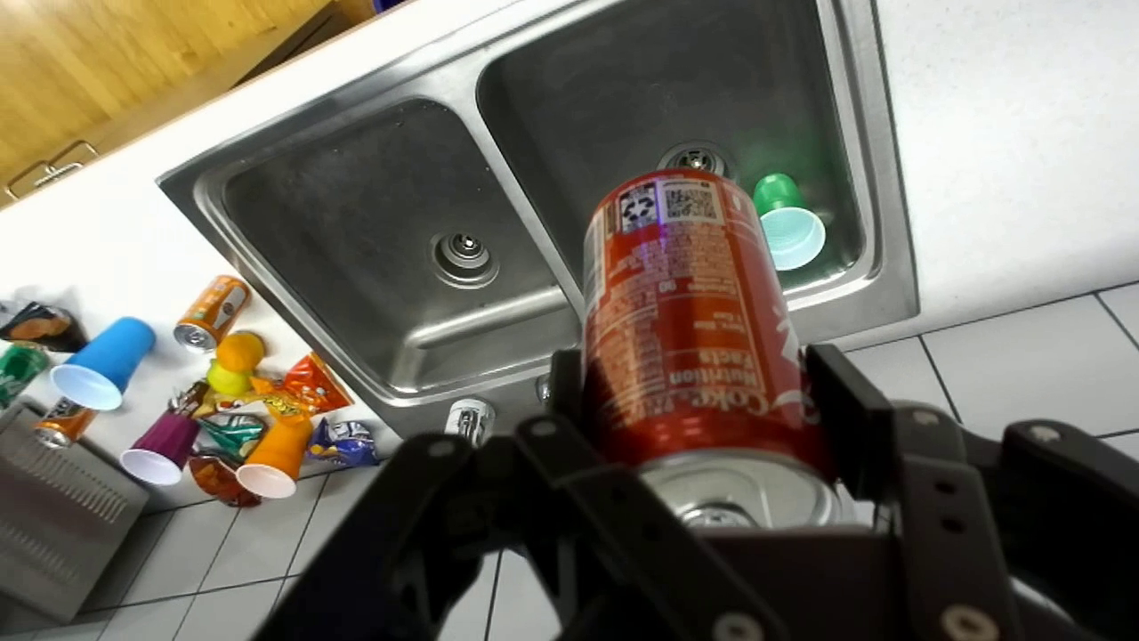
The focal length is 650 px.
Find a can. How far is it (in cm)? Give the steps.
Pixel: (203, 326)
Edges: (186, 347), (240, 280)
Size in pixels = √((240 - 186)² + (347 - 280)²) = 86 px
Actual size ≈ 11.5 cm
Depth = focal length · actual size / size in pixels = 650 · 11.5 / 86 = 86.9 cm
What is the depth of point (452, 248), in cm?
99.5
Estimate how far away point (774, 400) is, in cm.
13.3
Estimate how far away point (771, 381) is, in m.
0.14
